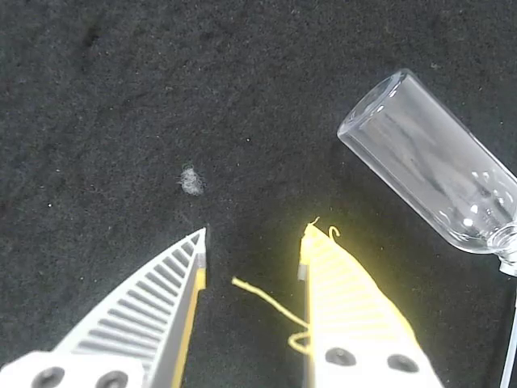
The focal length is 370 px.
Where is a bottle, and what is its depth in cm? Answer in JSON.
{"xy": [408, 137], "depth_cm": 15.8}
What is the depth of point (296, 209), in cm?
17.8
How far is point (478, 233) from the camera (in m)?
0.17
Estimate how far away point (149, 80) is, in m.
0.17
